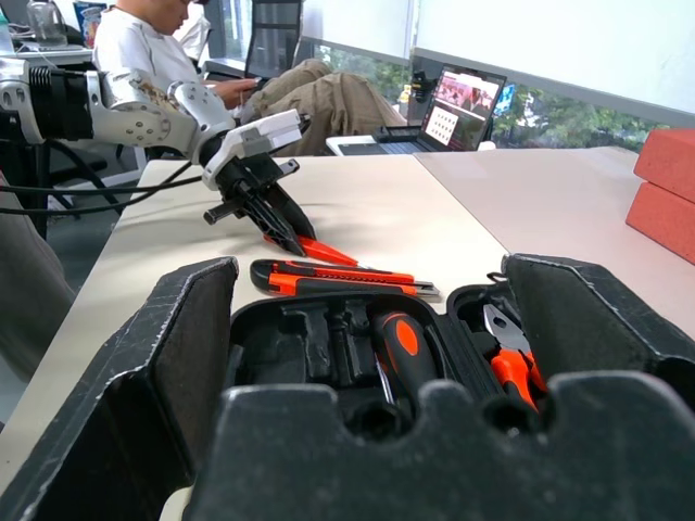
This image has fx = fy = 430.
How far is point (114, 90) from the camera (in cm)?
35.5
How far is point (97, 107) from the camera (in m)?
0.35
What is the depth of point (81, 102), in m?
0.34
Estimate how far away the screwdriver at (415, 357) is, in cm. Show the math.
Physical span ≈ 2.7 cm
Endpoints: (389, 366), (430, 352)
Span in pixels = sqrt((430 - 389)^2 + (366 - 352)^2) = 43 px
Depth = focal length * physical span / span in pixels = 430 * 2.7 / 43 = 27.0 cm
